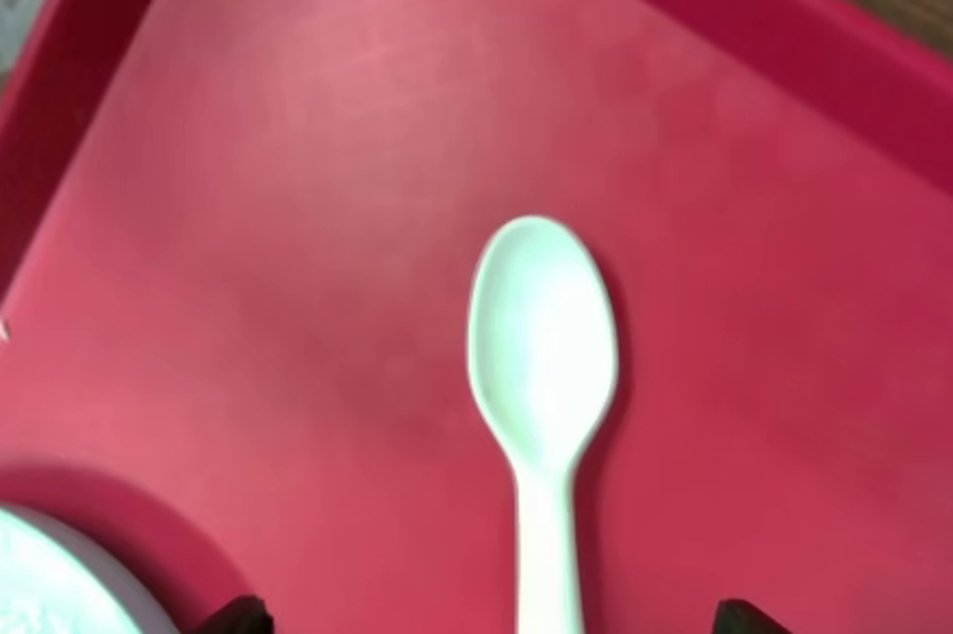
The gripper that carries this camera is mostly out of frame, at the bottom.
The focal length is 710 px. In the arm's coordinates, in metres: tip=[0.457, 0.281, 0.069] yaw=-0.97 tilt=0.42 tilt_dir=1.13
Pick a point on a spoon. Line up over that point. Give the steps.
Spoon: pixel (543, 398)
Where the gripper would land: (558, 506)
Offset right in the picture ≈ -0.004 m
Offset up in the picture ≈ 0.024 m
Picture right, in the arm's axes = (cos(yaw), sin(yaw)) = (cos(-0.97), sin(-0.97)) = (0.565, -0.825)
Picture up, in the arm's axes = (-sin(yaw), cos(yaw)) = (0.825, 0.565)
Move = offset right · picture right + offset up · picture up = -0.004 · (0.565, -0.825) + 0.024 · (0.825, 0.565) = (0.018, 0.017) m
New position = tip + move = (0.457, 0.281) + (0.018, 0.017) = (0.475, 0.298) m
Length of the move = √(0.018² + 0.017²) = 0.025 m
Already lined up (within 0.02 m)? 0.025 ≥ 0.02, so no
